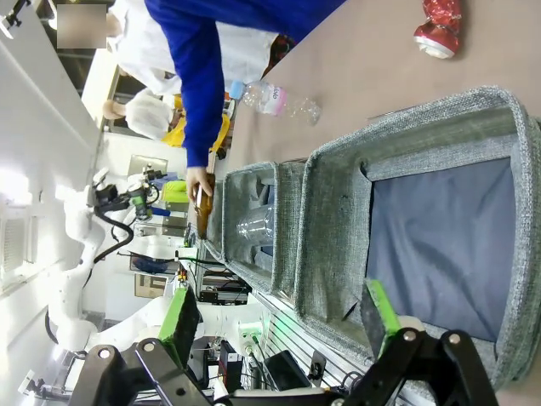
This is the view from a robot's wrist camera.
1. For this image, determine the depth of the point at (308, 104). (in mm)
roughly 550 millimeters
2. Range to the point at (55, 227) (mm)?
roughly 3400 millimeters
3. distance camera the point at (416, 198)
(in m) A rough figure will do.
roughly 0.32 meters
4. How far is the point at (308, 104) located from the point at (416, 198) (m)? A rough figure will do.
roughly 0.31 meters
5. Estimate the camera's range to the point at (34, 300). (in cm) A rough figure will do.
roughly 260 centimeters
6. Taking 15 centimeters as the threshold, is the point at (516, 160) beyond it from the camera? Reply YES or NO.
YES
